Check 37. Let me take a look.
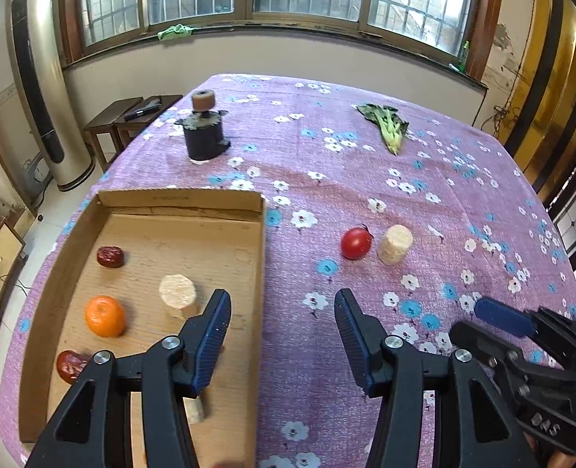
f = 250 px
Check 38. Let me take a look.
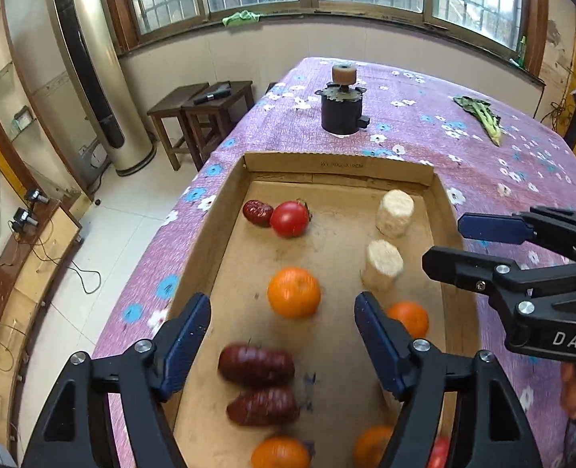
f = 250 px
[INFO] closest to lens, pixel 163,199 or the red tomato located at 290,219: The red tomato located at 290,219.
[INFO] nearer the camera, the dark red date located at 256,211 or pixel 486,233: Pixel 486,233.
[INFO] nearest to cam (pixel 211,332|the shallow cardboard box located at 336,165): Pixel 211,332.
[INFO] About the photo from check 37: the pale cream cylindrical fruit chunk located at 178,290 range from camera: 18.0 centimetres.
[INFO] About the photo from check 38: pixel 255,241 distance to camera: 21.6 centimetres.
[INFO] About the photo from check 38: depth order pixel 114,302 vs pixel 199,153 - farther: Pixel 199,153.
